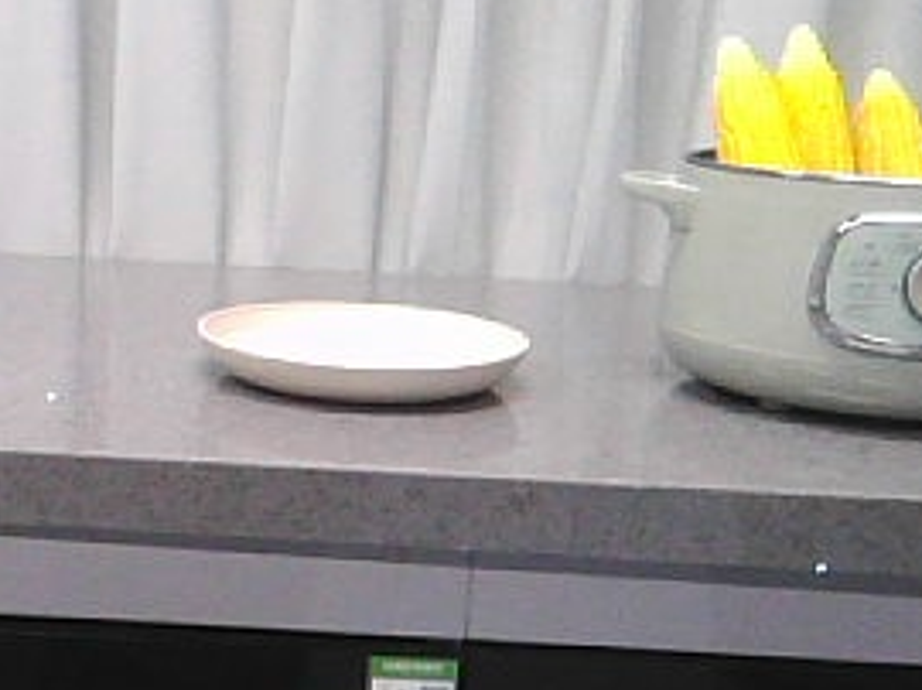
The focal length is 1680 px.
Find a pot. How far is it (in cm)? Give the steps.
Position in the image: (896, 298)
Edge pixels: (891, 414), (900, 179)
Size in the image = sqrt((900 - 891)**2 + (414 - 179)**2) = 235 px
Actual size ~ 12.4 cm
Distance from the camera = focal length * actual size / size in the image = 1680 * 12.4 / 235 = 88.6 cm
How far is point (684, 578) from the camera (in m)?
0.825
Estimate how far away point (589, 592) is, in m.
0.830
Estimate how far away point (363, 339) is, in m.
1.073
